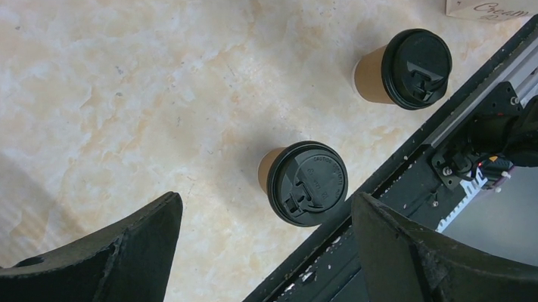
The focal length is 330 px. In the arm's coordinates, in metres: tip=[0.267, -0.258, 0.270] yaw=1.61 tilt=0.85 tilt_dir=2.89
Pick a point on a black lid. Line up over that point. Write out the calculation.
Black lid: at (308, 172)
Going straight down, the gripper lands at: (200, 161)
Offset right in the picture ≈ 0.095 m
Offset up in the picture ≈ -0.007 m
Picture right, in the arm's axes = (cos(yaw), sin(yaw)) = (cos(1.61), sin(1.61)) = (-0.039, 0.999)
Picture up, in the arm's axes = (-sin(yaw), cos(yaw)) = (-0.999, -0.039)
Move = offset right × picture right + offset up × picture up = 0.095 × (-0.039, 0.999) + (-0.007) × (-0.999, -0.039) = (0.003, 0.095) m
Goal = tip + move = (0.267, -0.258) + (0.003, 0.095) = (0.270, -0.163) m
Length of the move = √(0.003² + 0.095²) = 0.095 m
Already lined up (within 0.02 m)? 0.095 ≥ 0.02, so no
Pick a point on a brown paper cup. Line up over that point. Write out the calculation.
Brown paper cup: at (368, 80)
Going straight down, the gripper lands at: (200, 161)
Offset right in the picture ≈ 0.196 m
Offset up in the picture ≈ 0.098 m
Picture right, in the arm's axes = (cos(yaw), sin(yaw)) = (cos(1.61), sin(1.61)) = (-0.039, 0.999)
Picture up, in the arm's axes = (-sin(yaw), cos(yaw)) = (-0.999, -0.039)
Move = offset right × picture right + offset up × picture up = 0.196 × (-0.039, 0.999) + 0.098 × (-0.999, -0.039) = (-0.106, 0.192) m
Goal = tip + move = (0.267, -0.258) + (-0.106, 0.192) = (0.161, -0.066) m
Length of the move = √((-0.106)² + 0.192²) = 0.219 m
Already lined up (within 0.02 m)? 0.219 ≥ 0.02, so no
